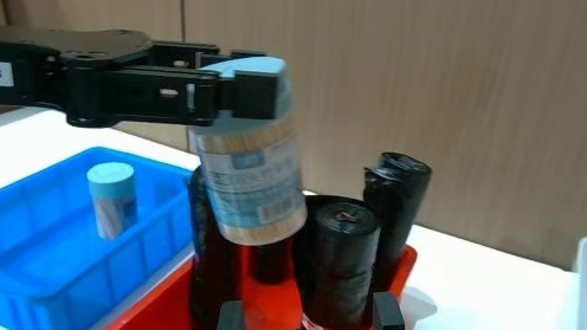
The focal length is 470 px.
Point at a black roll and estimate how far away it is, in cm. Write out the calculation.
Pixel: (214, 279)
Edge pixels: (194, 256), (237, 256)
Apparent size = 237 - 194 = 43 px
True size ≈ 3.5 cm
Depth = focal length × true size / apparent size = 470 × 3.5 / 43 = 38.3 cm
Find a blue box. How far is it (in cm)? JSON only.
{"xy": [20, 257], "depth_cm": 49.6}
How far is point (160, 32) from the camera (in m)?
0.707
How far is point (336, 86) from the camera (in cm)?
60.5
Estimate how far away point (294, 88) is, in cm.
63.5
